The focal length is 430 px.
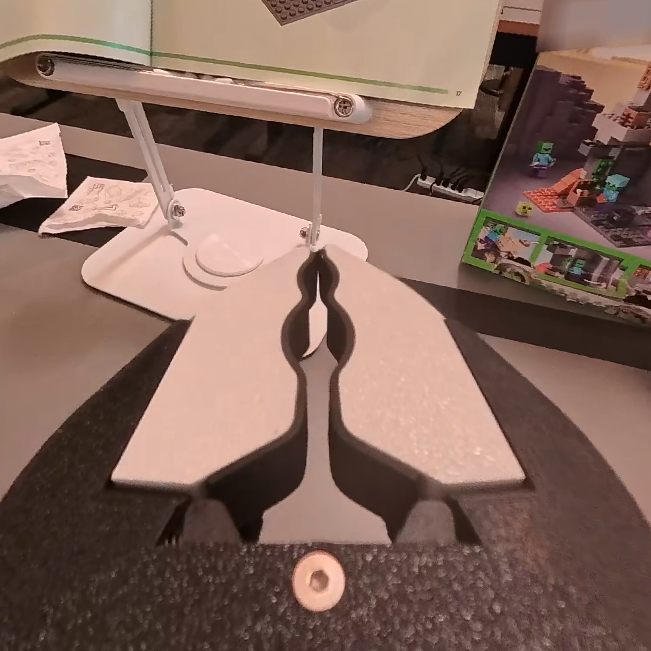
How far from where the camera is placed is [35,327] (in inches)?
13.12

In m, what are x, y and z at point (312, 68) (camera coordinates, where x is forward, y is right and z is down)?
(0.236, -0.009, -0.151)

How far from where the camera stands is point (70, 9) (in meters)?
0.211

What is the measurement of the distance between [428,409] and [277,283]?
0.049 m

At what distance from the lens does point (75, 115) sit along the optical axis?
203.7 cm

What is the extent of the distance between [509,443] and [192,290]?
33.0cm

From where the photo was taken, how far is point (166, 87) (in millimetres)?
242

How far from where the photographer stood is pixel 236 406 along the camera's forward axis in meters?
0.077

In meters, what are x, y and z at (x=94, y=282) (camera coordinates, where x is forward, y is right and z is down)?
(0.363, -0.199, -0.039)

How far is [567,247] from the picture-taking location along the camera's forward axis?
359mm

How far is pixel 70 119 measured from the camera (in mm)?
2007

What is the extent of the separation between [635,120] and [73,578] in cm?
37.4

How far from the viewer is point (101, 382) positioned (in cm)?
30.7

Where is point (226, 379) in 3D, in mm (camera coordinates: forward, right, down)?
(82, -19, 9)

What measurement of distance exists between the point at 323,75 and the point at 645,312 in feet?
1.048

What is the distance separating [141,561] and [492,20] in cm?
27.5

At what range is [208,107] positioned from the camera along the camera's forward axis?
263mm

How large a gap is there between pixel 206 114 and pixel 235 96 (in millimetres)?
2166
